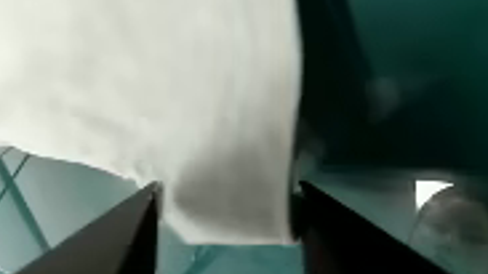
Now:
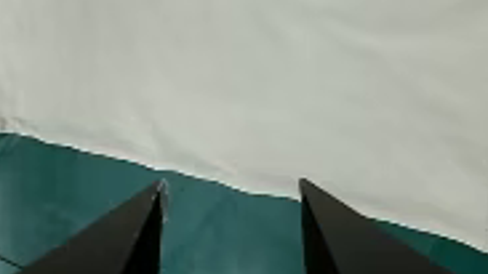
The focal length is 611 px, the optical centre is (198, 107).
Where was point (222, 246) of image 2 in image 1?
hidden
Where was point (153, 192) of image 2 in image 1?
on the gripper
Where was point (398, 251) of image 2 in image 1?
on the gripper
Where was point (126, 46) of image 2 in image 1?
out of view
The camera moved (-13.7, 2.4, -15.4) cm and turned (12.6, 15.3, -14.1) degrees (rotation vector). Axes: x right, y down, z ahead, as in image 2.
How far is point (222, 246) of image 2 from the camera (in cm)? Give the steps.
Match in image 1: hidden, so can't triangulate
Depth ≈ 39.1 cm
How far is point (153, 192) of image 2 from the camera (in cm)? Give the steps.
Match in image 1: it moves with the camera, so can't triangulate
Depth ≈ 15.7 cm
